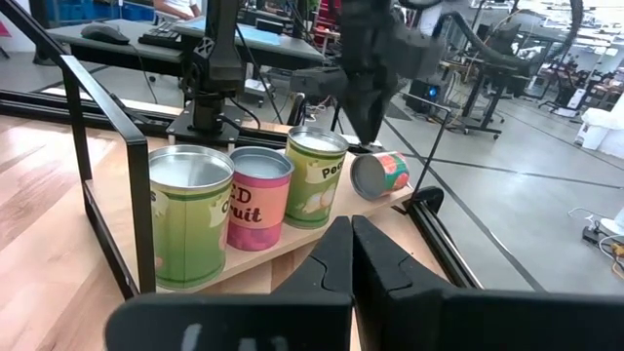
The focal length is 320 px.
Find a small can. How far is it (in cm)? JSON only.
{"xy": [317, 147], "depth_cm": 33.2}
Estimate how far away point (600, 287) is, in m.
1.896
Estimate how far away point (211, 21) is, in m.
0.506
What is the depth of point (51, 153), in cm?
47.4
